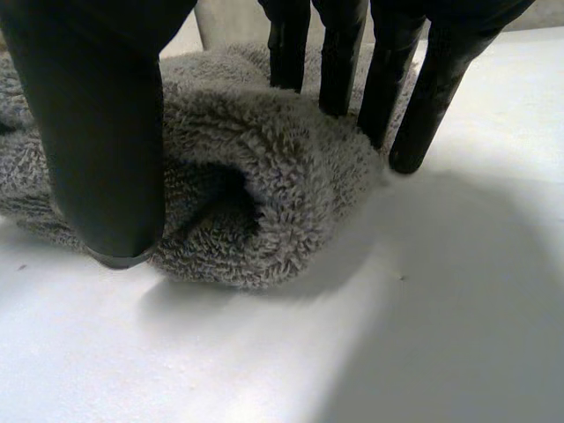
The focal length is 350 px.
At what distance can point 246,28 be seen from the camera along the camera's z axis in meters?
0.816

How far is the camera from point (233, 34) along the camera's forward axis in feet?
2.775

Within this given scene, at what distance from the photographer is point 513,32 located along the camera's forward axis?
51.5 cm

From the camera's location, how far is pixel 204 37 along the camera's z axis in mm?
899

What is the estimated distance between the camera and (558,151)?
0.174 m
